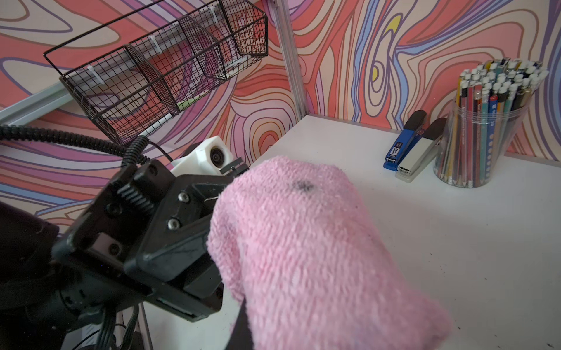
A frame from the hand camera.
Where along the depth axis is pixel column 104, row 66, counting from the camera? 38.2 cm.
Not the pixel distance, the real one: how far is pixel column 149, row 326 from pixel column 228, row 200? 47.4 cm.
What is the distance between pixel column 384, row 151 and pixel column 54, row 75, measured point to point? 71.4 cm.
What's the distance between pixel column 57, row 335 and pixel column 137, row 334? 33.3 cm.
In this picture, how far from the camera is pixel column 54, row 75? 35.9 cm.
